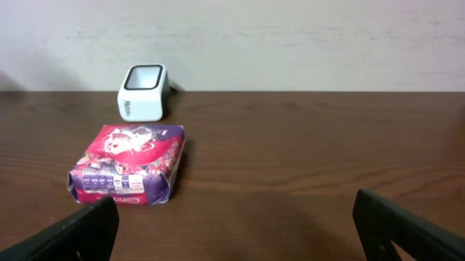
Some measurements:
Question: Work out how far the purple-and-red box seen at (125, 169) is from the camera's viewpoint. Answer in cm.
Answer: 28.1 centimeters.

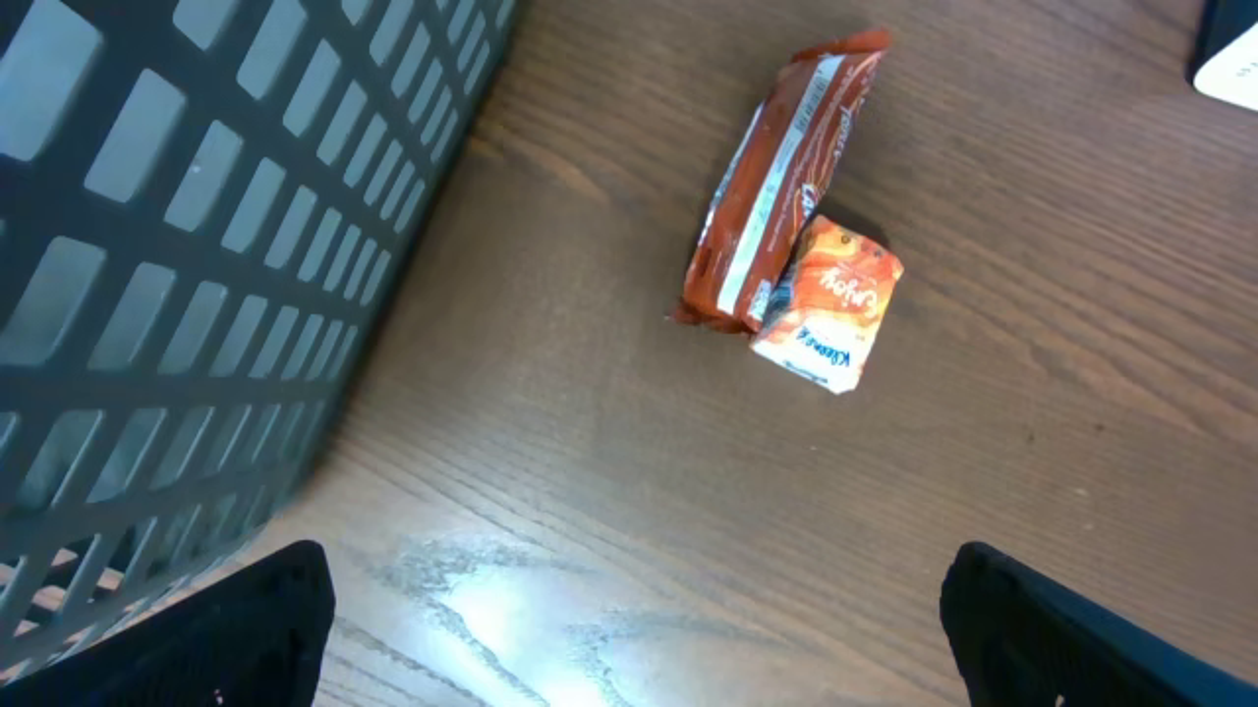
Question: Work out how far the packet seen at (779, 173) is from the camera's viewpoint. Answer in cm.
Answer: 31.1 centimeters.

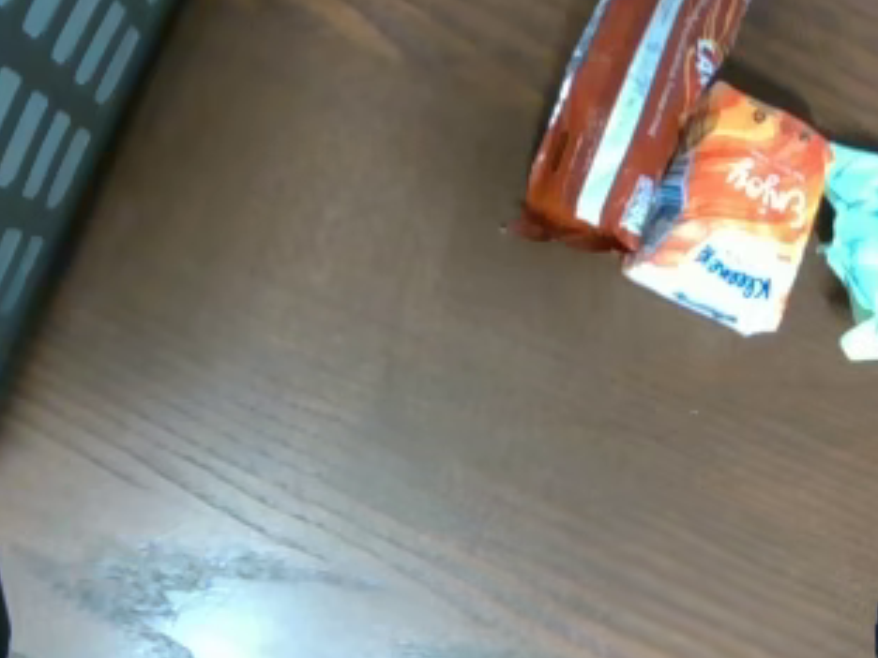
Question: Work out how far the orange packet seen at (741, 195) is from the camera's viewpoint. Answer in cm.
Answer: 30.6 centimeters.

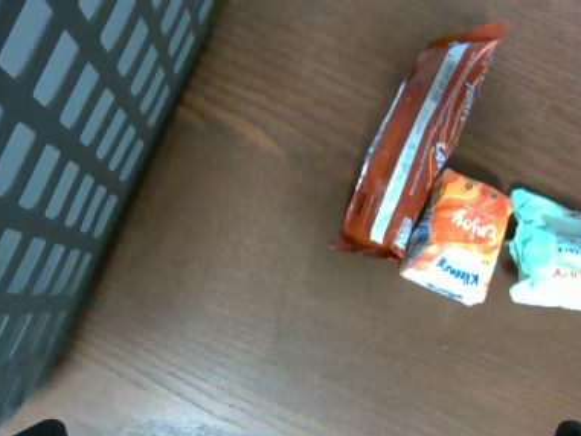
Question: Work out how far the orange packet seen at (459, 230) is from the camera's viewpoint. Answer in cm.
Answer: 30.5 centimeters.

